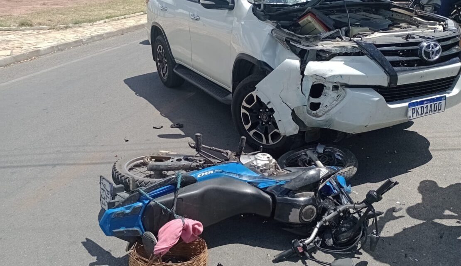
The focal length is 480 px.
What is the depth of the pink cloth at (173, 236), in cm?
331.4
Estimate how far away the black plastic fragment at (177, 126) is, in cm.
647.7
